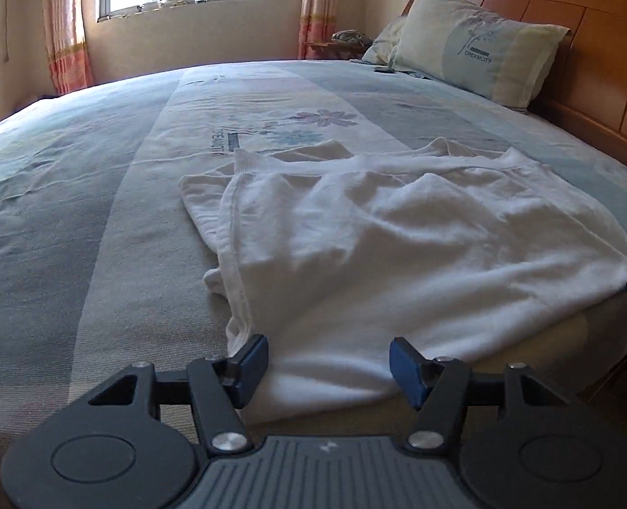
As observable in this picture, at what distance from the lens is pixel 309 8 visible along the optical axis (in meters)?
1.979

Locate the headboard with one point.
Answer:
(623, 61)

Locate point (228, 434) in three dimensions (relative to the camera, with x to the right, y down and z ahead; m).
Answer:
(-0.019, 0.039, 0.063)

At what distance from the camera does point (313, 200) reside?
0.239 metres

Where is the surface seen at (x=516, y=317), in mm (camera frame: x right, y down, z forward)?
(122, 37, 172)

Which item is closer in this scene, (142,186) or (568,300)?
(568,300)

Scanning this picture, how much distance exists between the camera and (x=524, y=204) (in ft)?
0.846

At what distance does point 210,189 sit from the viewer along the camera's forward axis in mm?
271

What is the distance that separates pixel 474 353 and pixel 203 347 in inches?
5.54

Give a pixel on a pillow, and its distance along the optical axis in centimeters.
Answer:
(479, 48), 81.8 centimeters

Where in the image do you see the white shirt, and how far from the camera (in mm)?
(376, 240), 208 mm

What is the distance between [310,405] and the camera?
0.447ft

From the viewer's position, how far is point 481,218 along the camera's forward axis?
24.1cm

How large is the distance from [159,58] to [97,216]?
2442 millimetres

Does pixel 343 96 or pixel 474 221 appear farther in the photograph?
pixel 343 96

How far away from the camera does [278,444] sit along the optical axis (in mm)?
59

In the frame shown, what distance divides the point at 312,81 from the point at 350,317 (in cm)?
77.4

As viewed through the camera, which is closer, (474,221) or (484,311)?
(484,311)

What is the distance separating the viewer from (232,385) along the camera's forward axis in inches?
3.84

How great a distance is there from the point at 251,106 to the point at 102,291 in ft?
1.517
